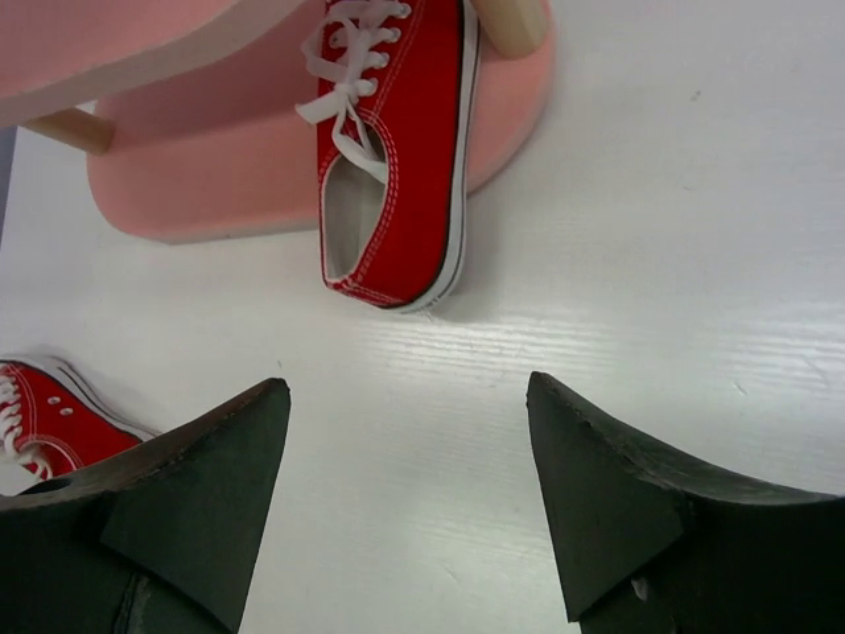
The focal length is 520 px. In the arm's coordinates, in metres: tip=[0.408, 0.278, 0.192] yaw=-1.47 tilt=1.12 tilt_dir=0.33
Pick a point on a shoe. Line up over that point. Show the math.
Shoe: pixel (394, 62)
Where the gripper would land: (539, 405)
Gap right in the picture ≈ -0.039 m
Gap up in the picture ≈ 0.162 m
Picture right, in the arm's axes = (cos(yaw), sin(yaw)) = (cos(-1.47), sin(-1.47)) = (0.101, -0.995)
Picture up, in the arm's axes = (-sin(yaw), cos(yaw)) = (0.995, 0.101)
Move = gap right * picture right + gap up * picture up = -0.039 * (0.101, -0.995) + 0.162 * (0.995, 0.101) = (0.157, 0.055) m
Goal = tip + move = (0.408, 0.278) + (0.157, 0.055) = (0.565, 0.333) m
Distance to move = sqrt(0.157^2 + 0.055^2) = 0.166 m
Lined up before the move (within 0.02 m)? 0.166 >= 0.02, so no
